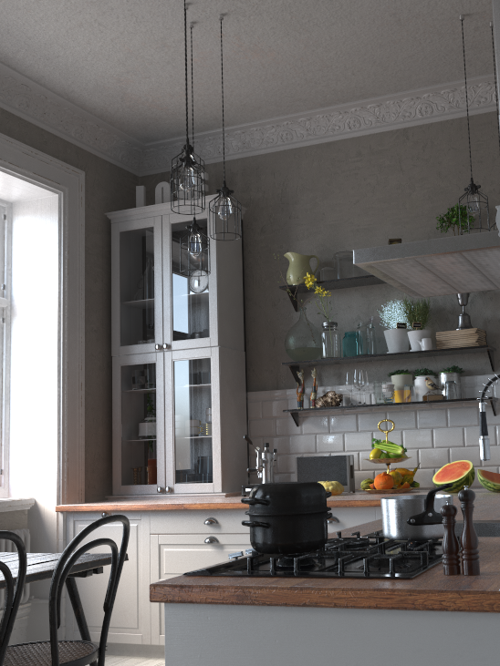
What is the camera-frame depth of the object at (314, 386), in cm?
509.2
